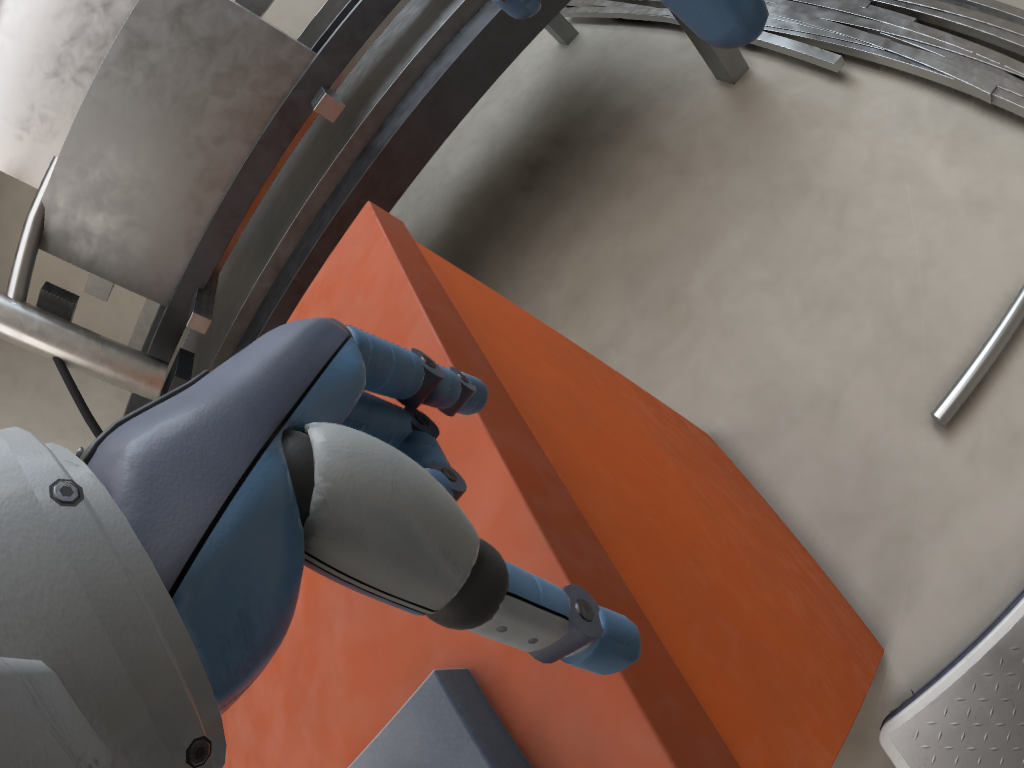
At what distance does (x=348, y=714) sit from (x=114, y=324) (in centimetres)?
378.5

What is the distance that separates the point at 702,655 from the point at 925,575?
813 mm

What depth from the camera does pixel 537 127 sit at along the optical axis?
82.31 inches

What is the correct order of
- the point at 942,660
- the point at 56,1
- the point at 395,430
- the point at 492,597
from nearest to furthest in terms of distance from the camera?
the point at 492,597, the point at 395,430, the point at 942,660, the point at 56,1

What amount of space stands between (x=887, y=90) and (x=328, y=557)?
1.635 m

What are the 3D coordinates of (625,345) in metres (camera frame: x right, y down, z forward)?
(0.305, -0.104, 1.387)

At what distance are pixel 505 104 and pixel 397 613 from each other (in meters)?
2.609

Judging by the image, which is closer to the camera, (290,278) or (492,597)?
(492,597)

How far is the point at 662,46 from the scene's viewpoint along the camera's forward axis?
5.622 feet

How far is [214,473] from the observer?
6.0 centimetres

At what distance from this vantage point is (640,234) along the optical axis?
1.481 meters

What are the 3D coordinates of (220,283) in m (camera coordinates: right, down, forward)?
(-1.188, -0.410, 1.886)

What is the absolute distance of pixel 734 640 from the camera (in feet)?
0.991

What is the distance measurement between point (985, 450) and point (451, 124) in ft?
4.536

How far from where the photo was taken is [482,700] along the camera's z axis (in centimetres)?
20.7

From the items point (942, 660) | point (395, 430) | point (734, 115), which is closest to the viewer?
point (395, 430)

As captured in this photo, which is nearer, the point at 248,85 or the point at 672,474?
the point at 672,474

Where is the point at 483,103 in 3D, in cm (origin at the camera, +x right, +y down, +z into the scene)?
(-15.4, -151.9, 256.2)

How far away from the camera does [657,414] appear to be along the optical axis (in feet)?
2.666

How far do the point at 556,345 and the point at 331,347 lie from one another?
571mm

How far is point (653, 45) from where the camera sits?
1753 mm

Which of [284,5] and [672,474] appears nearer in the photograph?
[672,474]

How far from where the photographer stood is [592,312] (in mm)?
1510
